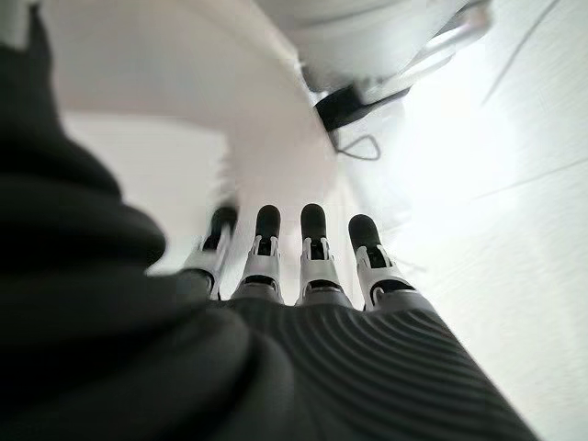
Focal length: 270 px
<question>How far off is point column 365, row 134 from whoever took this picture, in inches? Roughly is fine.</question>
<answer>21 in.</answer>
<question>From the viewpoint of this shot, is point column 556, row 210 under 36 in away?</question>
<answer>Yes.</answer>
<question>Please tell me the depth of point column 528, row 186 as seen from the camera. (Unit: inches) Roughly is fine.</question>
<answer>18 in.</answer>
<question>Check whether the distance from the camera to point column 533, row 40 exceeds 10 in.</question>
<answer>Yes.</answer>
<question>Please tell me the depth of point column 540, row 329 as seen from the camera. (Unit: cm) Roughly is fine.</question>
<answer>47 cm.</answer>
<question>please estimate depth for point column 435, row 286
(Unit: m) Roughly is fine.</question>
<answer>0.52 m.</answer>
